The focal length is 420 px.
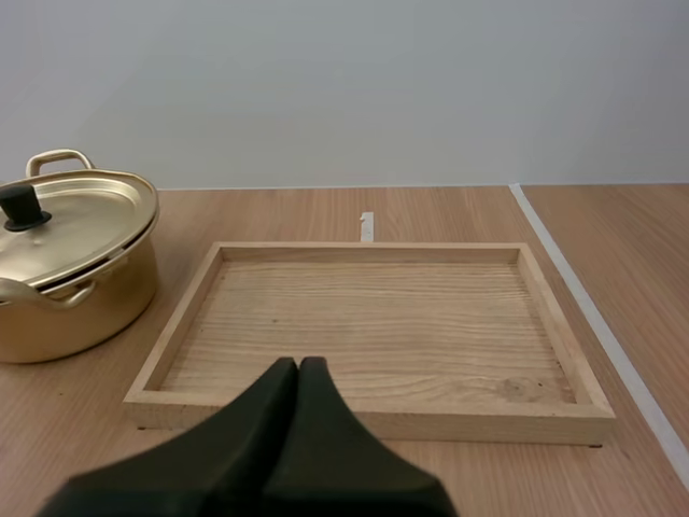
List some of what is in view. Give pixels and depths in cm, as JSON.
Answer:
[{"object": "wooden tray", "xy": [366, 323], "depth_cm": 29.2}]

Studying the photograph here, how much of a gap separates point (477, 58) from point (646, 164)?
225mm

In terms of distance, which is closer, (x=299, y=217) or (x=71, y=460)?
(x=71, y=460)

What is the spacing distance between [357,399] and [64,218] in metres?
0.240

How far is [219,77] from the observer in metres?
0.414

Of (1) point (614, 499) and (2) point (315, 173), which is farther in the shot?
(2) point (315, 173)

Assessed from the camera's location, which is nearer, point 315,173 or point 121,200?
point 121,200

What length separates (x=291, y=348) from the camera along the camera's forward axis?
10.84 inches

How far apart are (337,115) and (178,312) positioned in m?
0.261

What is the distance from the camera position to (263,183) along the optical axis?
48.4cm

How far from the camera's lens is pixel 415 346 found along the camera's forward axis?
0.897 ft

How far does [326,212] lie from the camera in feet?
1.430

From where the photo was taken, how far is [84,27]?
39.2cm

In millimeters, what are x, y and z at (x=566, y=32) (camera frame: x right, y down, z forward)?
(200, -210, 377)

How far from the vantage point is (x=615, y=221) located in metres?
0.400

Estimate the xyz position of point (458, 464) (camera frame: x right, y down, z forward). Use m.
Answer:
(0.058, 0.105, 0.216)

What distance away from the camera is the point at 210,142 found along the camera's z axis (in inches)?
17.99

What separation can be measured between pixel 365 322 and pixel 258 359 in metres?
0.076
